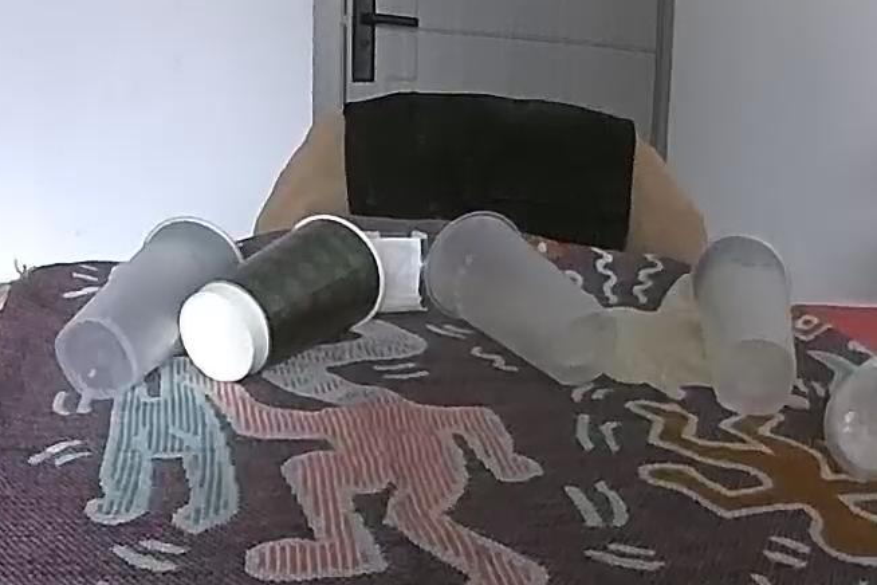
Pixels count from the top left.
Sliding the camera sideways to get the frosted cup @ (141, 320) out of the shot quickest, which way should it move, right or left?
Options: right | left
right

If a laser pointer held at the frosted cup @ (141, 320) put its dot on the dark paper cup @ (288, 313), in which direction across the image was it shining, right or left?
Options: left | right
right

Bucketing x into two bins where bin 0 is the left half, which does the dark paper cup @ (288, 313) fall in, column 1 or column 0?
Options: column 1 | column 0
column 0

